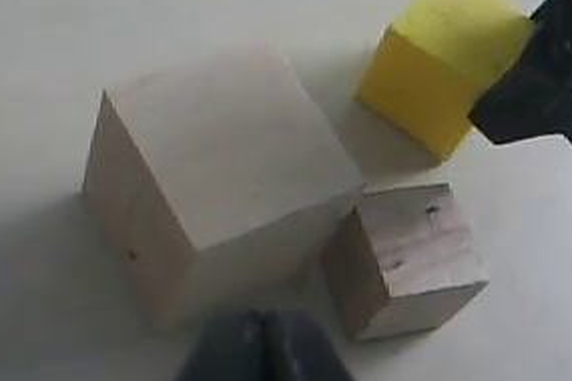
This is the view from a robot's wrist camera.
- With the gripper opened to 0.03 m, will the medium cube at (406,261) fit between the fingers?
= No.
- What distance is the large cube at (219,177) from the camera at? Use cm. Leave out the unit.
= 37.5
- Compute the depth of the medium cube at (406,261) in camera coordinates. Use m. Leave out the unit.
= 0.413
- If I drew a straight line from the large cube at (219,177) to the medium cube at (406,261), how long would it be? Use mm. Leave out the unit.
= 93
